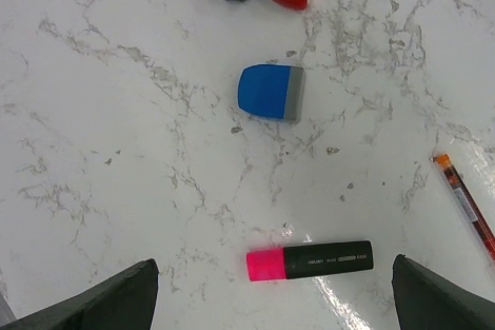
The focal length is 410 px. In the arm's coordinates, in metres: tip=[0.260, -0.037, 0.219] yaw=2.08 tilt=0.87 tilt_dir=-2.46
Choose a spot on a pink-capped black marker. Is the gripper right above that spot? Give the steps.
Pink-capped black marker: pixel (303, 260)
Spot straight below the gripper: (324, 230)
Gap right in the picture: about -0.016 m
Gap up in the picture: about -0.024 m
Picture right, in the arm's axes = (cos(yaw), sin(yaw)) = (cos(2.08), sin(2.08)) = (-0.487, 0.873)
Picture up, in the arm's axes = (-sin(yaw), cos(yaw)) = (-0.873, -0.487)
Move = gap right * picture right + gap up * picture up = -0.016 * (-0.487, 0.873) + (-0.024) * (-0.873, -0.487) = (0.029, -0.002) m
Target = tip + move = (0.260, -0.037) + (0.029, -0.002) = (0.289, -0.039) m
Length of the move = sqrt(0.029^2 + (-0.002)^2) = 0.029 m
Lined up (within 0.02 m)? 0.029 >= 0.02, so no
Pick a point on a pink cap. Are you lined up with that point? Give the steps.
Pink cap: pixel (265, 265)
Spot straight below the gripper: (324, 230)
Gap right in the picture: about -0.048 m
Gap up in the picture: about -0.029 m
Picture right, in the arm's axes = (cos(yaw), sin(yaw)) = (cos(2.08), sin(2.08)) = (-0.487, 0.873)
Picture up, in the arm's axes = (-sin(yaw), cos(yaw)) = (-0.873, -0.487)
Move = gap right * picture right + gap up * picture up = -0.048 * (-0.487, 0.873) + (-0.029) * (-0.873, -0.487) = (0.049, -0.028) m
Target = tip + move = (0.260, -0.037) + (0.049, -0.028) = (0.309, -0.065) m
Length of the move = sqrt(0.049^2 + (-0.028)^2) = 0.056 m
Lined up (within 0.02 m)? 0.056 >= 0.02, so no
